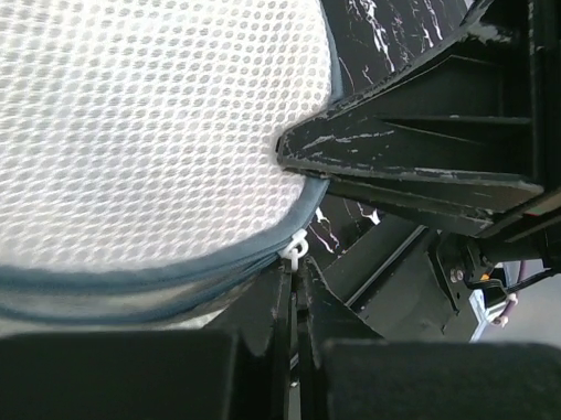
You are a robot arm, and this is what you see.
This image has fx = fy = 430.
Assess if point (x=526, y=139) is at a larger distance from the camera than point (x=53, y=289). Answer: Yes.
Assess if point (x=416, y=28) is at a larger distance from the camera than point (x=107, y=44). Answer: Yes.
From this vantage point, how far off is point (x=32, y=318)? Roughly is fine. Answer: 106 millimeters.
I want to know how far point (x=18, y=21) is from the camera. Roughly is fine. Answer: 105 millimeters.
